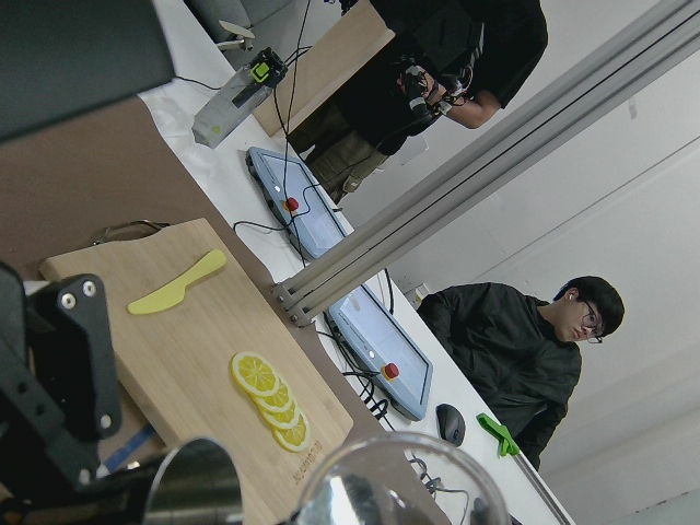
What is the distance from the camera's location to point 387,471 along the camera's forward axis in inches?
10.16

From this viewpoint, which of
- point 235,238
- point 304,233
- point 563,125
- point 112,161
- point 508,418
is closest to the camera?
point 563,125

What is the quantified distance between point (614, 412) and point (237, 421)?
2420 millimetres

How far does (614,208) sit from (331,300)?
6.911 ft

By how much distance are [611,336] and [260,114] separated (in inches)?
82.29

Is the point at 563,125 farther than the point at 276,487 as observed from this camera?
Yes

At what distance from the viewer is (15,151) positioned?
0.496m

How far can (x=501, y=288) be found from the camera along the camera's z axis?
72.45 inches

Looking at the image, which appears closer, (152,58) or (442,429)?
(152,58)

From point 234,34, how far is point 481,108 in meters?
1.085

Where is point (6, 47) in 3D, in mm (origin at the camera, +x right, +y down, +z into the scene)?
(-58, -36, 85)

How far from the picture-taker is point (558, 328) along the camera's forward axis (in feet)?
5.760

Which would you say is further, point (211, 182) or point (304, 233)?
point (304, 233)

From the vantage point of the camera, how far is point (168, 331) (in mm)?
493

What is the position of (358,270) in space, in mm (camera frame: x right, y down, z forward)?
(9, 13, 650)

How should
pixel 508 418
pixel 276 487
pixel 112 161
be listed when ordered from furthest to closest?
pixel 508 418 → pixel 112 161 → pixel 276 487

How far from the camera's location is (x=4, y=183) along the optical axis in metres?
0.464

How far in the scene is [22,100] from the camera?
0.087m

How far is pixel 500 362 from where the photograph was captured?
1662 mm

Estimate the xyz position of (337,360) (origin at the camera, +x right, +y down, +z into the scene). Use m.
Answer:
(-0.026, 0.186, 0.941)

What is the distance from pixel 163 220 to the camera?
61.2 centimetres

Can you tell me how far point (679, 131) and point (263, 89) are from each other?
80.01 inches

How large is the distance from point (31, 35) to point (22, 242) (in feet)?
1.397
